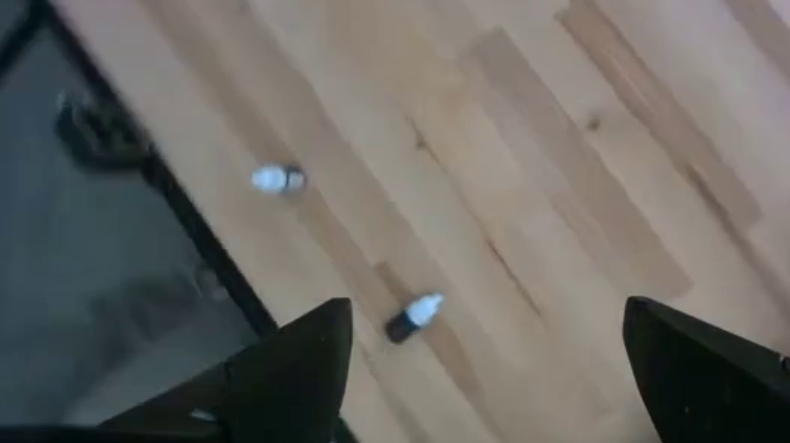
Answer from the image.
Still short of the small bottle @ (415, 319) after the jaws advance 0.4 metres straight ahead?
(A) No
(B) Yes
A
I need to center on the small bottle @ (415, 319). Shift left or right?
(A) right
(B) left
B
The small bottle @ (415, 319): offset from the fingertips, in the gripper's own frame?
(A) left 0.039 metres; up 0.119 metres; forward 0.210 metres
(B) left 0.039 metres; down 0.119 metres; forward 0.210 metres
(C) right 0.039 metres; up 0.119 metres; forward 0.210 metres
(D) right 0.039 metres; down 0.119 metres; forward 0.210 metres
B
